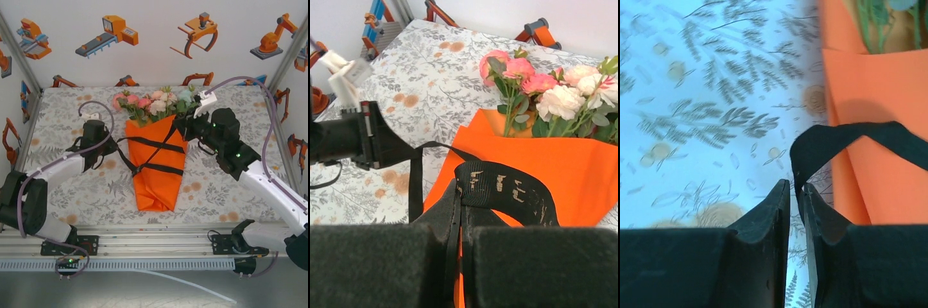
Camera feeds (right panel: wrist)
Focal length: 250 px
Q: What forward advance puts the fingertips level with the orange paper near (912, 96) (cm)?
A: About 10.6cm.
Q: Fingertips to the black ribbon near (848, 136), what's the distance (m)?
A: I'd put it at 0.059m.
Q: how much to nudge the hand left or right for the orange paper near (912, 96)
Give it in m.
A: Should be 0.105m to the right.
